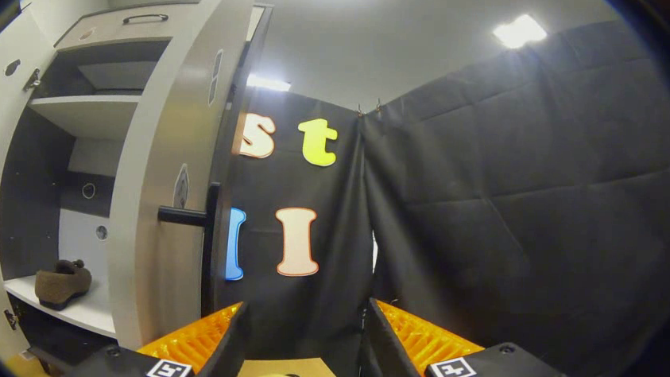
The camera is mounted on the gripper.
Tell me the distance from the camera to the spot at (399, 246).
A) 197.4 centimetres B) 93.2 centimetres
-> B
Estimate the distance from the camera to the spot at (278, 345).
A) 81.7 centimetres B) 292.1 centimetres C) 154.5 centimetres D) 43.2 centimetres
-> A
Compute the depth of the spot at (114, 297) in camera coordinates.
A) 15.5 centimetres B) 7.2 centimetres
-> B
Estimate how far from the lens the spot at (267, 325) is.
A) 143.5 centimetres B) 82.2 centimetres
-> B
